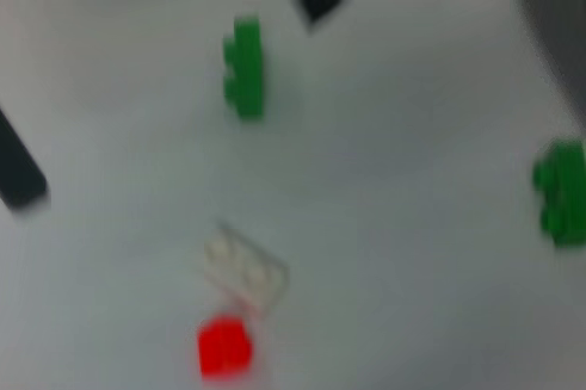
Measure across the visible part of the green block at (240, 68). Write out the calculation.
True size ≈ 1.3 cm
Opposite edges: (228, 68), (263, 68)
Apparent size = 263 - 228 = 35 px
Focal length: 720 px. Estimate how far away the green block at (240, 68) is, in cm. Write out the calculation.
Depth = focal length × true size / apparent size = 720 × 1.3 / 35 = 26.7 cm
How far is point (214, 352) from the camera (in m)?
0.25
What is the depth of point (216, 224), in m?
0.27
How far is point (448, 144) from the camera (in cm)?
27.1
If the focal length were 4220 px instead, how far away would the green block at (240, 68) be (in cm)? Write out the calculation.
Depth = focal length × true size / apparent size = 4220 × 1.3 / 35 = 156.7 cm
